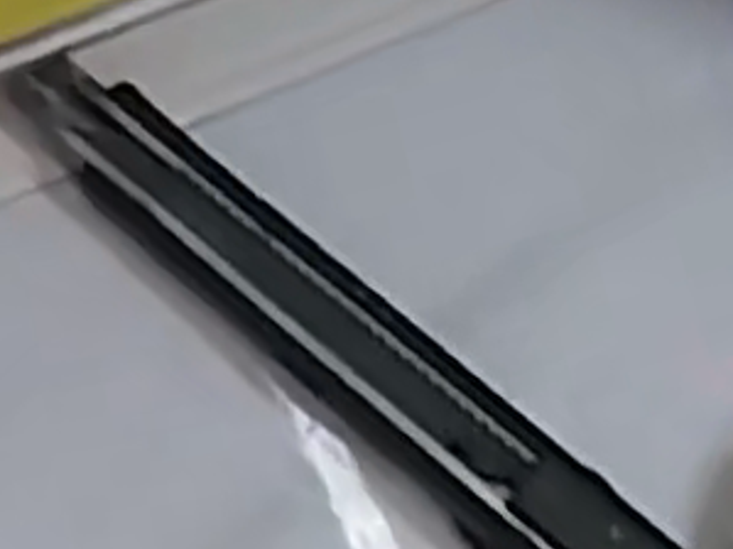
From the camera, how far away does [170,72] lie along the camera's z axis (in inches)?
8.79

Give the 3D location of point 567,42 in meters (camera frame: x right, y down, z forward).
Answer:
(0.030, -0.035, 0.239)

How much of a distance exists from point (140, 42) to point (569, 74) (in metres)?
0.06

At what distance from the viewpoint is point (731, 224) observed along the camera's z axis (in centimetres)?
23.2

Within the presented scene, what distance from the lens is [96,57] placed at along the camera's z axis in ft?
0.72

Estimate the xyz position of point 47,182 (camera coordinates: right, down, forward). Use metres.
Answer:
(-0.044, -0.013, 0.225)

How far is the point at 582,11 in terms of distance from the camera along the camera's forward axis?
24.1 centimetres

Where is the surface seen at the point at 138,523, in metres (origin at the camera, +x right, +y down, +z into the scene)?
(-0.029, 0.032, 0.212)

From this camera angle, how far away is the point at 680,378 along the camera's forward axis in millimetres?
223

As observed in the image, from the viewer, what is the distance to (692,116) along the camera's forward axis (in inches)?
9.28

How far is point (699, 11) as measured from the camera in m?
0.24

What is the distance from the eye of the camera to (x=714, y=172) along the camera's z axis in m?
0.23

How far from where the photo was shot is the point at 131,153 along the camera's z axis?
22.2 centimetres
